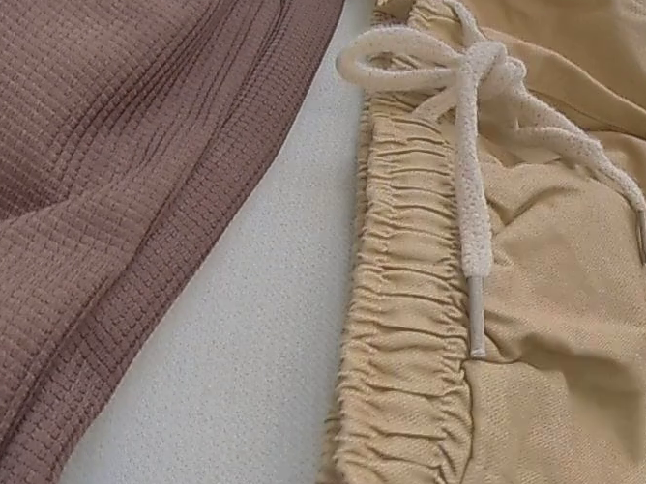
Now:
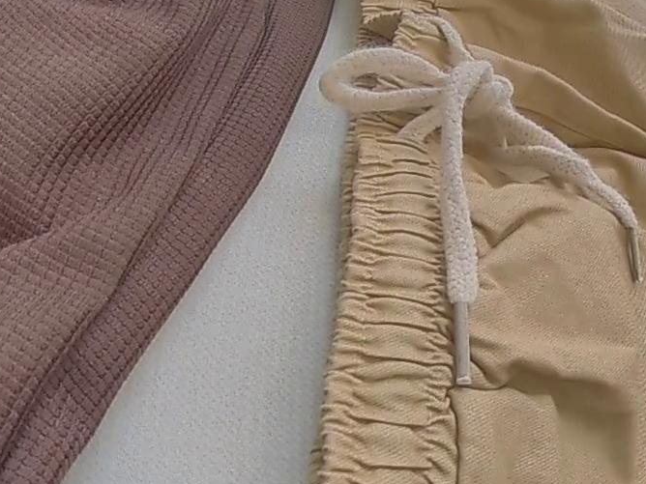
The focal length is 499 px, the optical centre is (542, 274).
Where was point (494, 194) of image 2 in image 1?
[507, 173]
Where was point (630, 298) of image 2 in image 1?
[639, 279]
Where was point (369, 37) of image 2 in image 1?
[384, 18]
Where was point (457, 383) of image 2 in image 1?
[472, 355]
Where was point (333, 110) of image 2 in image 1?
[348, 88]
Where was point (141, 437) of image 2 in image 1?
[156, 405]
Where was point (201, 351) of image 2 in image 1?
[217, 321]
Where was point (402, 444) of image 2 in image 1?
[418, 413]
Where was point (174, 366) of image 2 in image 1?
[189, 336]
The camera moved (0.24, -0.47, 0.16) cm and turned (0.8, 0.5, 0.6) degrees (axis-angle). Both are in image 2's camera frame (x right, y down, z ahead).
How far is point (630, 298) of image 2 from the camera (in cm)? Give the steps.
Match in image 1: (639, 279)
Lens distortion: small
Without the rotation = (639, 279) rotated by (-0.8, -0.5, -0.6) degrees = (635, 285)
Parallax in y = 285 - 298 = -13 px
Pixels from centre = 285 - 274 = 11 px
Depth = (focal length × move down - pixels from centre × move ahead) / parallax = (499 × (-0.47) - 11 × 0.16) / (-13) = (-234.53 - 1.76) / (-13) = -236.29 / (-13) = 18.2 cm
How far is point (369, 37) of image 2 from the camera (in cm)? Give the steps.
Match in image 1: (384, 18)
Lens distortion: too large to triangulate
Depth ≈ 16.8 cm
